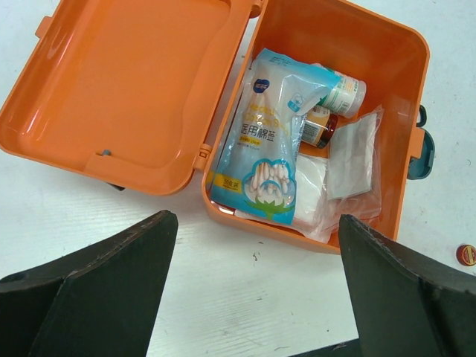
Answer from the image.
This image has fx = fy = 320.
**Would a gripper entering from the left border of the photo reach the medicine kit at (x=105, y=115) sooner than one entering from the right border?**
yes

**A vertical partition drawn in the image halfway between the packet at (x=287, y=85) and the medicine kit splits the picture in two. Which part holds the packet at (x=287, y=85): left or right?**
right

